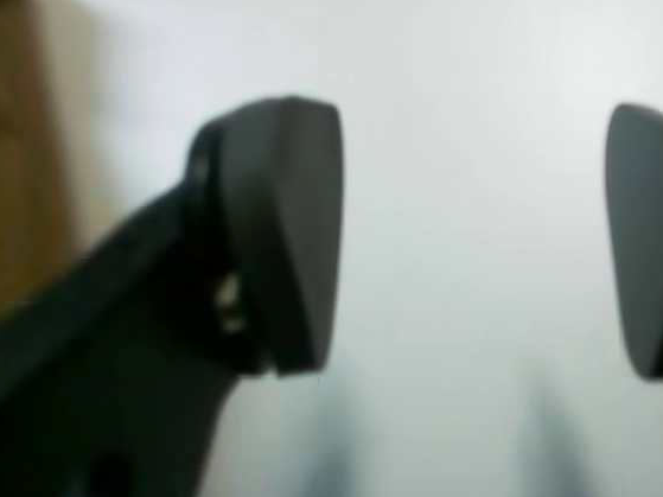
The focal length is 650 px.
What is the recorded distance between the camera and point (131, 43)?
23.8cm

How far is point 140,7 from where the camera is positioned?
0.239 meters

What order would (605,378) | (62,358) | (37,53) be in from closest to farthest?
(62,358) → (605,378) → (37,53)

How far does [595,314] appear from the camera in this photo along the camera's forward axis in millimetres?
178

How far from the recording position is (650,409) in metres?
0.170

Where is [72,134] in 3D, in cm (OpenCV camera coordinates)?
(-8.4, -3.9, 24.0)

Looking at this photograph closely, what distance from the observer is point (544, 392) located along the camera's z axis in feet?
0.589

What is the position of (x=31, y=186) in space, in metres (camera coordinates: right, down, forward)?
(-0.091, -0.020, 0.227)

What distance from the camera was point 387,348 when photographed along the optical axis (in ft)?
0.640

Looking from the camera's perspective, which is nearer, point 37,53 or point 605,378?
point 605,378

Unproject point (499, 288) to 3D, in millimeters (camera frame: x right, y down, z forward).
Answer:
(50, 12, 187)

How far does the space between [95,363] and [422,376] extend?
0.430 ft

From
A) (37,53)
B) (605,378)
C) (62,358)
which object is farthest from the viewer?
(37,53)

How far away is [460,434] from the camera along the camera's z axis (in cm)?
18.5

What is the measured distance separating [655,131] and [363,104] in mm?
133

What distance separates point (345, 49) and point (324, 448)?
124mm

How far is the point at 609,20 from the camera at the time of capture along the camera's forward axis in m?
0.186

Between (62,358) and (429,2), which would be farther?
(429,2)

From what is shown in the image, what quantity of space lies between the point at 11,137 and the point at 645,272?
203 mm

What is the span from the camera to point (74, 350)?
0.228 ft

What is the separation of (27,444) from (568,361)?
0.484ft

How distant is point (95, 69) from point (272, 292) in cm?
18.2
